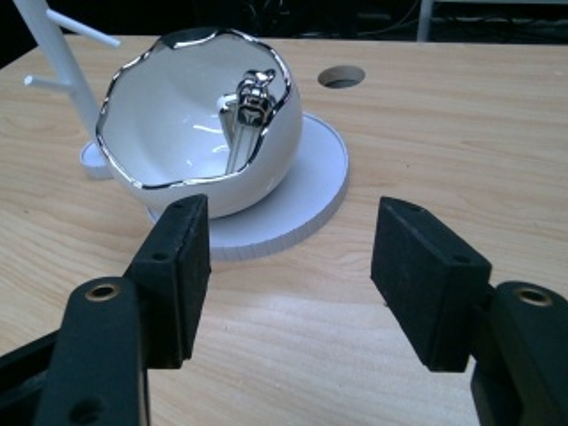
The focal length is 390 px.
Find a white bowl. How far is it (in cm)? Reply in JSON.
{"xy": [165, 146], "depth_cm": 30.4}
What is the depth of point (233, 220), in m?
0.275
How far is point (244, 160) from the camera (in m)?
0.237
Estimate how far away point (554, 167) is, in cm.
27.5
